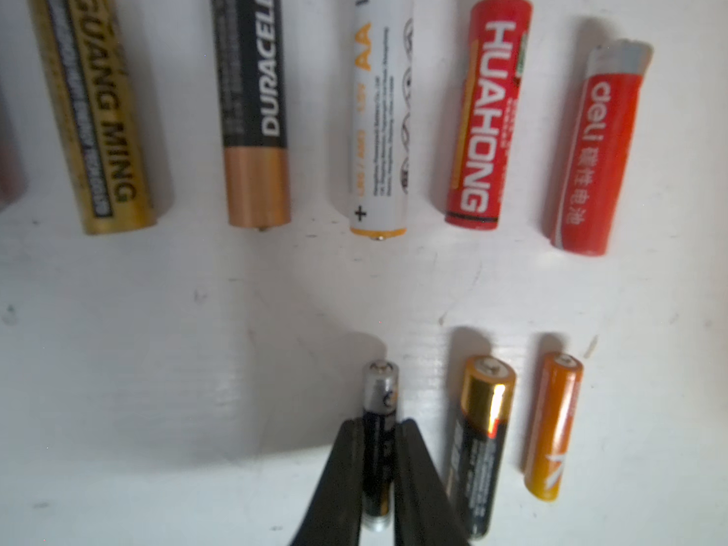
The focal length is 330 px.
The direct distance between the slim black-and-silver battery seen at (380, 372) and the slim orange battery seen at (560, 383) works out to 5cm.
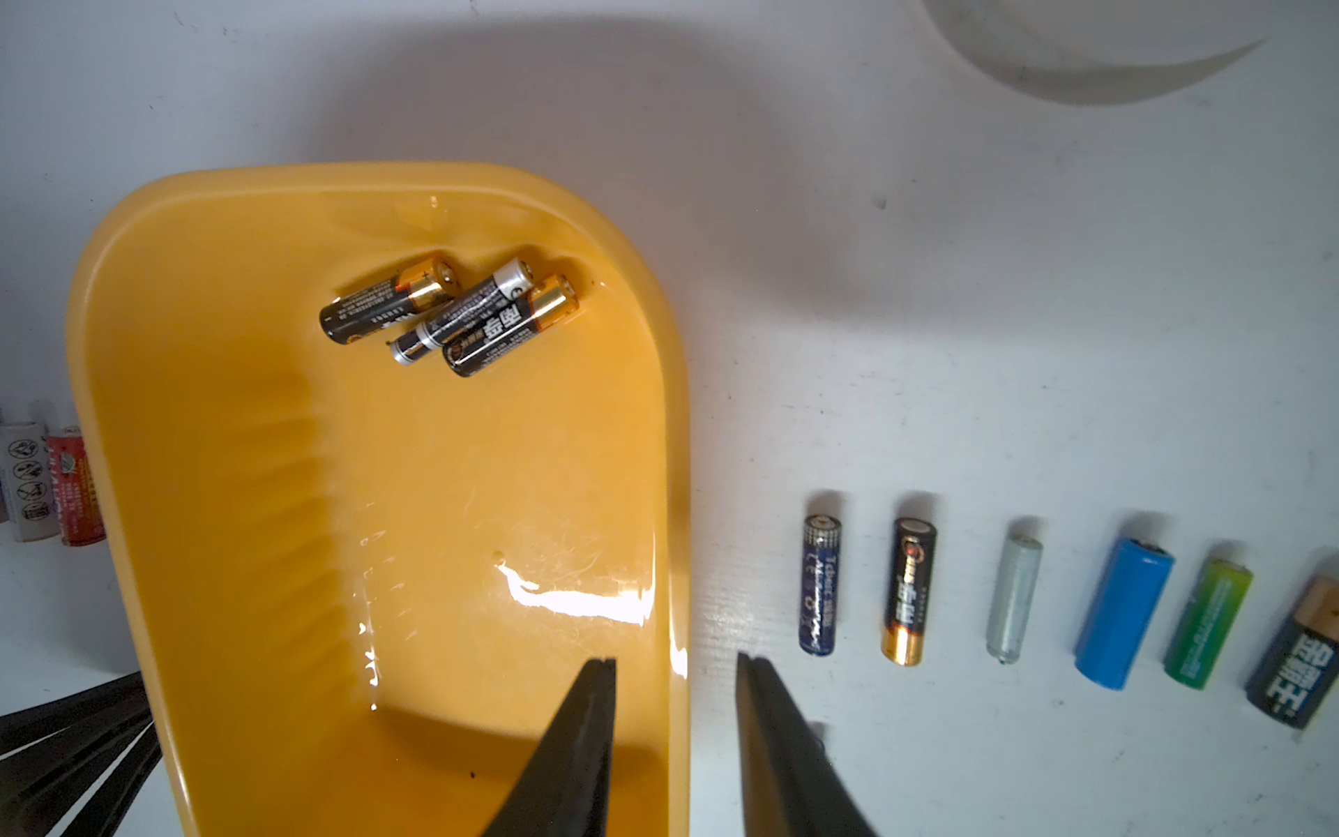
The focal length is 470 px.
The direct distance between the blue battery seen at (1141, 565) and the black-and-copper battery seen at (913, 533) works out to 7cm.
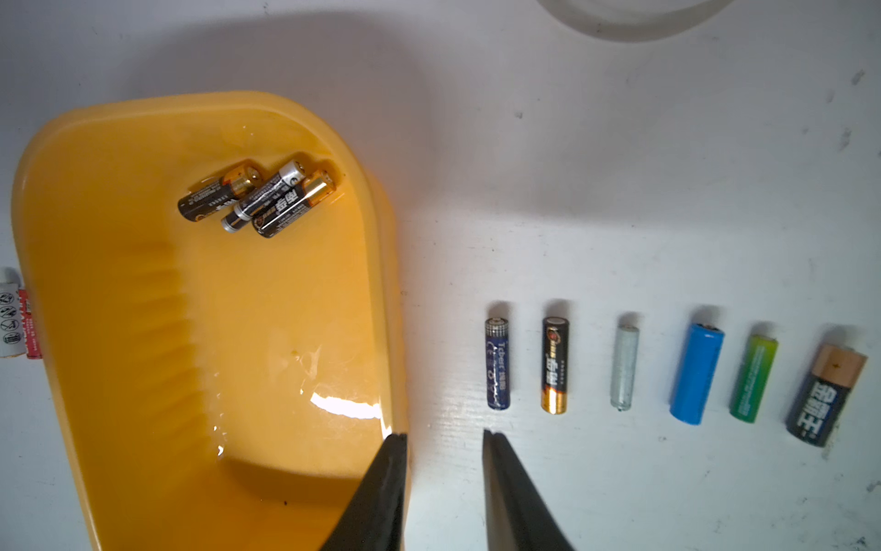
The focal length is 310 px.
The direct distance between the blue battery seen at (705, 337) and the black-and-gold battery seen at (555, 328) works out to 7cm.
